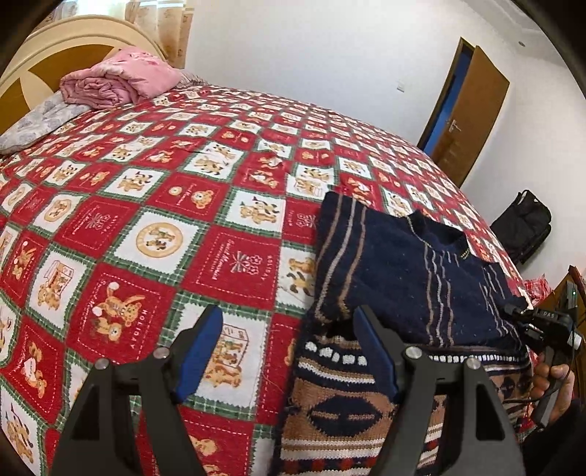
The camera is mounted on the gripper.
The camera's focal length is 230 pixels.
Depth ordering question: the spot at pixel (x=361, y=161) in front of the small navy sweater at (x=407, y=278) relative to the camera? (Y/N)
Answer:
N
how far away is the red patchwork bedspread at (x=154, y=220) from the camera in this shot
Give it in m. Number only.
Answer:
0.221
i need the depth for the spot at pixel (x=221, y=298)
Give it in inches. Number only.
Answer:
7.3
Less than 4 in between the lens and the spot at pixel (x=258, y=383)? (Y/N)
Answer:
N
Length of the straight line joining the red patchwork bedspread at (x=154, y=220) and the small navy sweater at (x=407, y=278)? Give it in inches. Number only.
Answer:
11.4
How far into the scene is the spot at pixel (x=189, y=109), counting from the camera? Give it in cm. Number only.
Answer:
56.8
